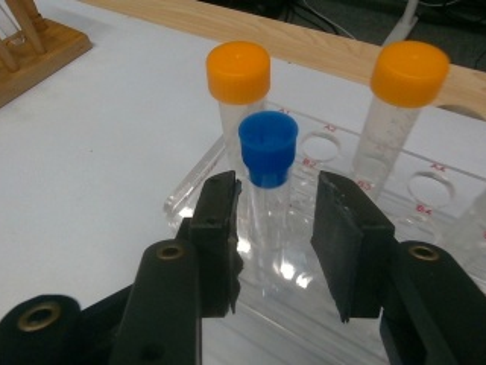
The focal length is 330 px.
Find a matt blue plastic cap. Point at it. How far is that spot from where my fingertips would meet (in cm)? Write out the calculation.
Where the fingertips would meet: at (270, 201), depth ≈ 11.2 cm
Matt blue plastic cap: at (268, 131), depth ≈ 9.0 cm
Forward = object depth - fingertip depth = 9.0 - 11.2 = -2.2 cm
Right of the fingertips ≈ -0.2 cm
Down from the fingertips ≈ -2.0 cm
Total distance = sqrt(forward^2 + right^2 + down^2) = sqrt((-2.2)^2 + (-0.2)^2 + (-2.0)^2) = 3.0 cm
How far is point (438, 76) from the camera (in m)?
0.096
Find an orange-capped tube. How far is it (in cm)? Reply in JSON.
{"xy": [413, 64], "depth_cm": 9.8}
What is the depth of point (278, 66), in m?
0.302
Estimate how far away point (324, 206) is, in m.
0.095
